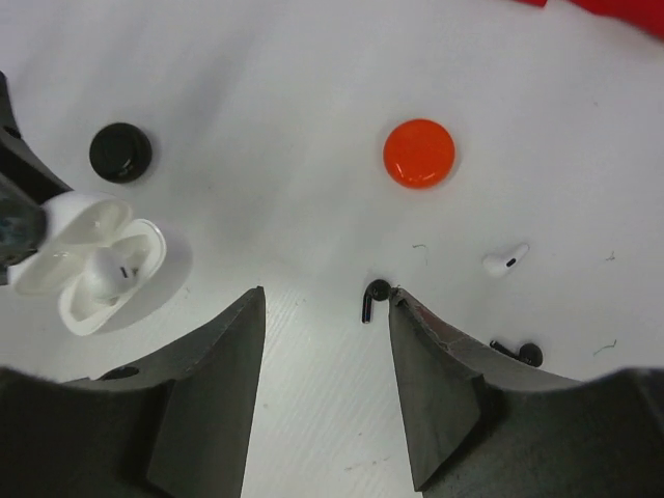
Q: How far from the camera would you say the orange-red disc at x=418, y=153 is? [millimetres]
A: Around 275 mm.
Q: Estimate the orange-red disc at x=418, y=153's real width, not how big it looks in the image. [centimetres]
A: 5 cm wide.
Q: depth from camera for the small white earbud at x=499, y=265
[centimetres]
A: Depth: 27 cm.
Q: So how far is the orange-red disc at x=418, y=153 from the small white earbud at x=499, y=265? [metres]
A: I'd say 0.09 m.
